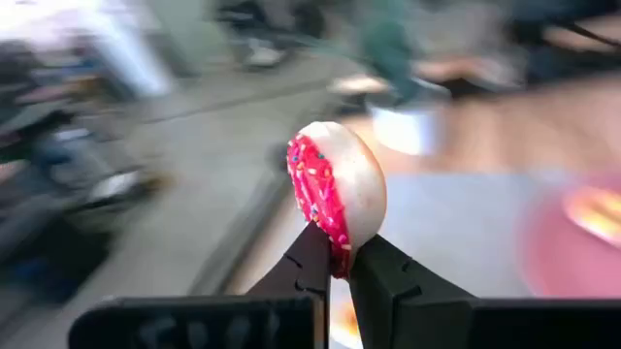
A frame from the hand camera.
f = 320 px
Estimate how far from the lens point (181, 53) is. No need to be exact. 4.4 m
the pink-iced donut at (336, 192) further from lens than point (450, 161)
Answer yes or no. no
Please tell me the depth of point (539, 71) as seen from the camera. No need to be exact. 0.5 m
